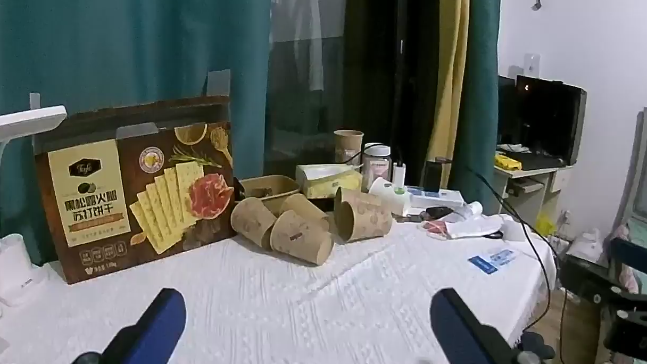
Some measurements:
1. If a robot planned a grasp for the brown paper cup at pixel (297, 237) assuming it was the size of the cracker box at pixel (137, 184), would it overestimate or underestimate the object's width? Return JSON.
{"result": "overestimate"}
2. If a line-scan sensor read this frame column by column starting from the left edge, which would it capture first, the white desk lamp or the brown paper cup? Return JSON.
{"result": "the white desk lamp"}
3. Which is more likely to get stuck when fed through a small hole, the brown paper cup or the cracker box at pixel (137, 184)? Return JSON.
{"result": "the cracker box"}
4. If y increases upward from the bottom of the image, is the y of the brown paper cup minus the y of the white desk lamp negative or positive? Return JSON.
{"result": "negative"}
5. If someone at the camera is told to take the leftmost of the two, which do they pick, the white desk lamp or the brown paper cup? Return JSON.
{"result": "the white desk lamp"}
